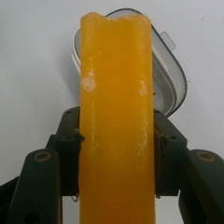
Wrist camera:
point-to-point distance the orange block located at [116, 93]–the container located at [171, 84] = 13.3 cm
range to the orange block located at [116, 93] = 8.3 cm
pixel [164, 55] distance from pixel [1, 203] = 18.1 cm
